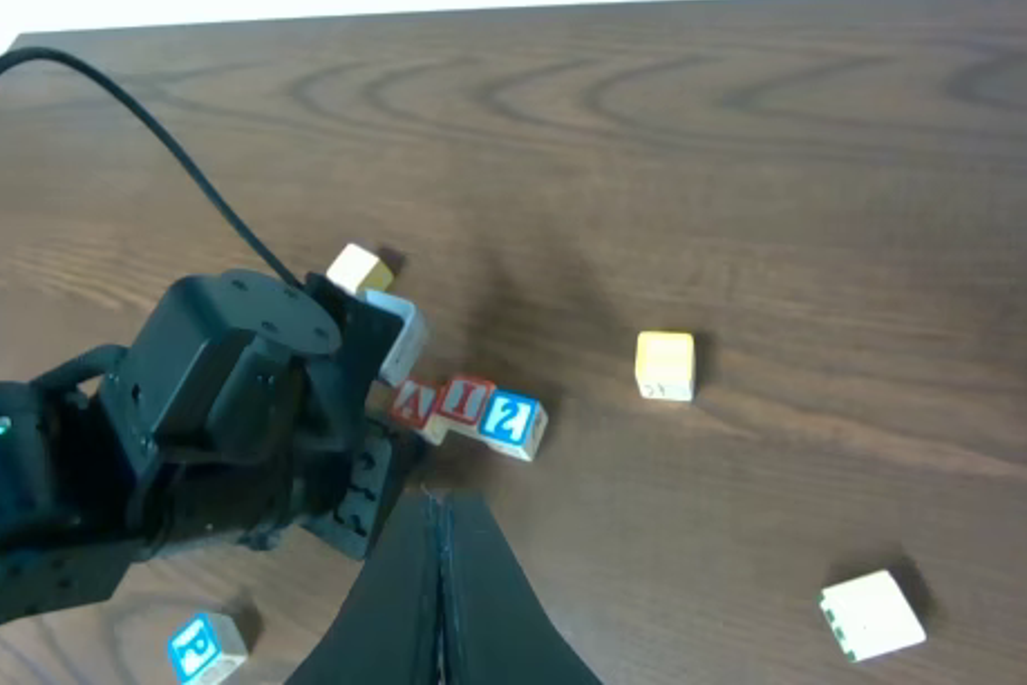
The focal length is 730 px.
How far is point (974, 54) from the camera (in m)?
0.471
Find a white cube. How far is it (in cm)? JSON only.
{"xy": [867, 607], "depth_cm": 32.4}
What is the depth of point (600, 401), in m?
0.445
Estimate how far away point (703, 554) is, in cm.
38.4
